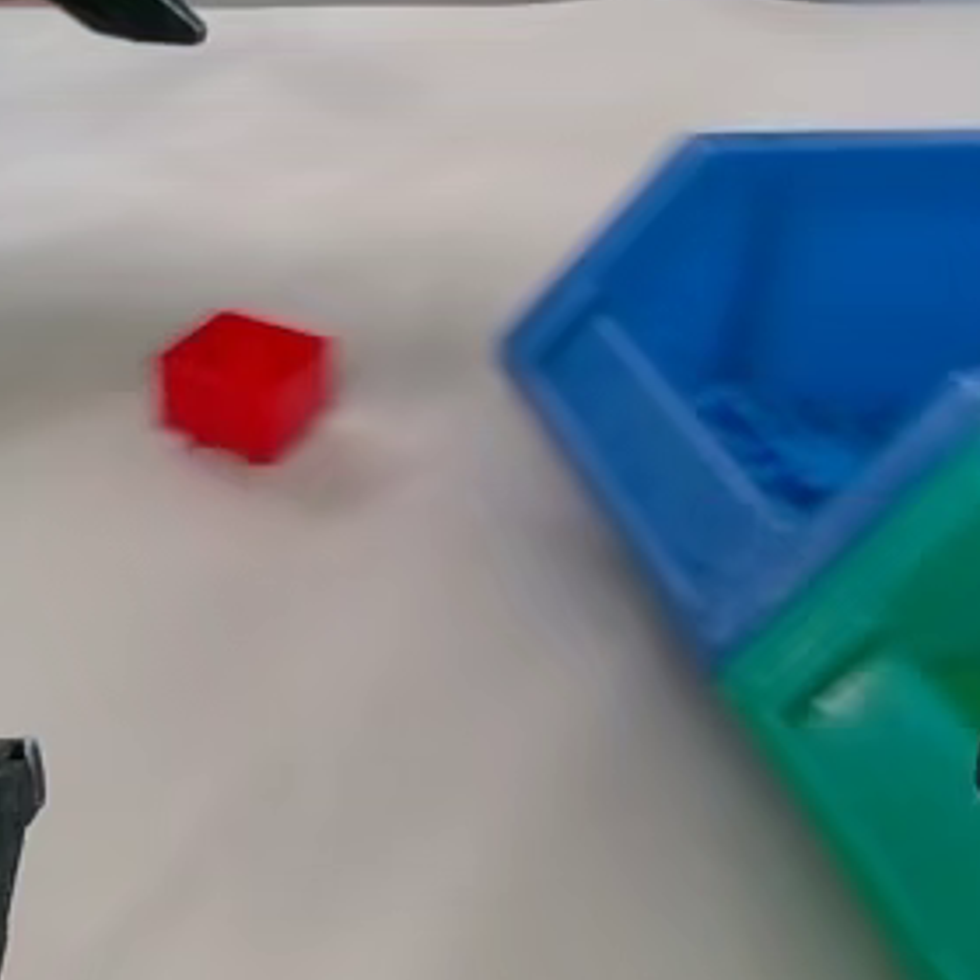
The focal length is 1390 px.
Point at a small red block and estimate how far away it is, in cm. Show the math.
Pixel: (243, 376)
Opposite edges: (158, 361), (319, 409)
Size in the image = √((319 − 158)² + (409 − 361)²) = 168 px
True size ≈ 4.1 cm
Distance from the camera = focal length × true size ÷ size in the image = 1390 × 4.1 ÷ 168 = 33.9 cm
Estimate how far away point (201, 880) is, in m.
0.248
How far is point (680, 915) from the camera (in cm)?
24.2
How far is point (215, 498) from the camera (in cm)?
33.8
